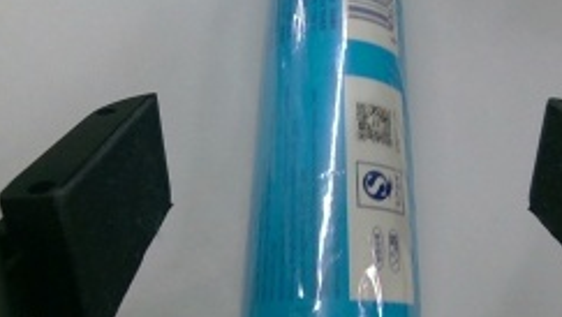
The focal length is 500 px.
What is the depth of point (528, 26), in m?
0.259
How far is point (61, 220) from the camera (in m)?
0.068
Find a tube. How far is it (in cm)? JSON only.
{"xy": [336, 149], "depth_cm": 16.6}
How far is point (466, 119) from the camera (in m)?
0.235
